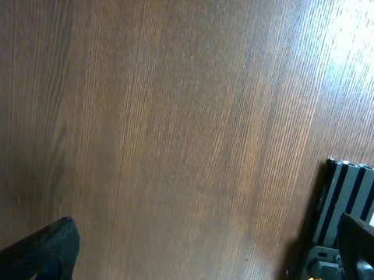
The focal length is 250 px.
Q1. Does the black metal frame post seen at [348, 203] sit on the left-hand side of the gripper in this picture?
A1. no

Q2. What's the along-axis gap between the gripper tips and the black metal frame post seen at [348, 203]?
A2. 16.8 cm

